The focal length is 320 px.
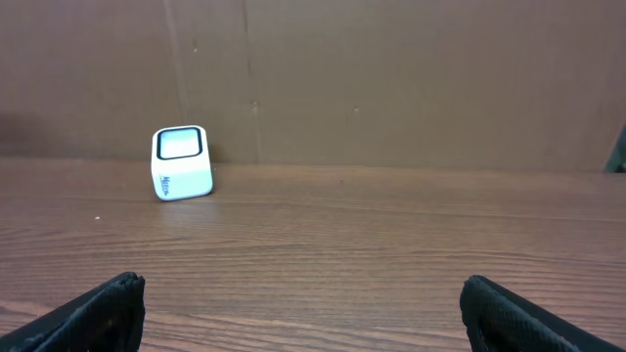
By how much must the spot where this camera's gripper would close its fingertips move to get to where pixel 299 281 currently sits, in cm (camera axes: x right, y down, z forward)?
(-1.1, 8.3, 25.7)

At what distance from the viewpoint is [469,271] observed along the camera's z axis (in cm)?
36.1

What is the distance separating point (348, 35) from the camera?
53.7 centimetres

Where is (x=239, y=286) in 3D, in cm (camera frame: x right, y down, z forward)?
(-7.7, 12.1, 34.5)

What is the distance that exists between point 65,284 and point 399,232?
0.41 metres

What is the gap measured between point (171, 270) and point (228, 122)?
1.104ft

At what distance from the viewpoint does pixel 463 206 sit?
48.7 cm

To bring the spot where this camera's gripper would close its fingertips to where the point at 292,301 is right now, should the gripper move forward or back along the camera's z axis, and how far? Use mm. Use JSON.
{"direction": "forward", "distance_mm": 231}

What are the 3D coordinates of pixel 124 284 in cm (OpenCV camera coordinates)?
(-5.0, 3.0, 8.6)

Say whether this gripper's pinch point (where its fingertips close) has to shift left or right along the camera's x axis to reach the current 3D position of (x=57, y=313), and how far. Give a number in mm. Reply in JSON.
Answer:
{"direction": "left", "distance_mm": 54}

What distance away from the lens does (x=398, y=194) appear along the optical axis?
0.53 metres

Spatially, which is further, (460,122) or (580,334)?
(460,122)

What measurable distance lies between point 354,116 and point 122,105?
464 mm

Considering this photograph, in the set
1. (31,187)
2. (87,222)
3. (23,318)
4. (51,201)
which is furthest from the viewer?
(31,187)

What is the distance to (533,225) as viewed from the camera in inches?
17.40

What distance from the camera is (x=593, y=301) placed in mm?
320

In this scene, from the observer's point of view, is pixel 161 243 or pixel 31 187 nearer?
pixel 161 243

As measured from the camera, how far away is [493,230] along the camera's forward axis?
43.1 cm

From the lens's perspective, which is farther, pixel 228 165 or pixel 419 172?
pixel 228 165

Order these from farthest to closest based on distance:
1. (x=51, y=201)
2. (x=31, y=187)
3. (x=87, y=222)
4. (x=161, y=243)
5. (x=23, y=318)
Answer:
(x=31, y=187) → (x=51, y=201) → (x=87, y=222) → (x=161, y=243) → (x=23, y=318)

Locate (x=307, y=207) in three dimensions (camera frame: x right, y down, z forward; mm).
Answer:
(-4, 51, 494)

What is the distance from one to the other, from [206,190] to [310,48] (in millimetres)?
301

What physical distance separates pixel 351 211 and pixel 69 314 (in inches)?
16.87

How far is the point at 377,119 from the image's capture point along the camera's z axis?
1.950ft

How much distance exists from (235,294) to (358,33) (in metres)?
0.45

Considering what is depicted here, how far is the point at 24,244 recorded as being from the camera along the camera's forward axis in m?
0.42

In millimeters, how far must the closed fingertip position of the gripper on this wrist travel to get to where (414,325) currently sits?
249
